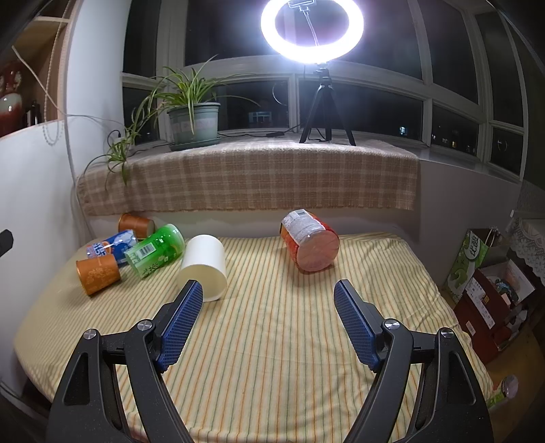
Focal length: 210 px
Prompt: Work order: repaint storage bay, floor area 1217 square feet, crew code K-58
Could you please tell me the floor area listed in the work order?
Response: The listed floor area is 1217 square feet.

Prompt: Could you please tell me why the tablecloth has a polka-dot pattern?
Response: The tablecloth actually has stripes rather than polka dots.

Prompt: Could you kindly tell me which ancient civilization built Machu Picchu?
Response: The Inca

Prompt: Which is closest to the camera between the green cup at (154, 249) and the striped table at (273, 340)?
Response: striped table

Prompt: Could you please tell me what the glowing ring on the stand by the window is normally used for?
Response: Lighting for photos or video

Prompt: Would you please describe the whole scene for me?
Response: Several cup-like or cylindrical items in white, green, blue, orange-brown and red lie on a table with a striped cloth. Behind it, a potted plant and a lit ring light stand on a ledge covered with checked fabric, in front of dark windows. Dark gripper fingers reach in from the bottom of the view.

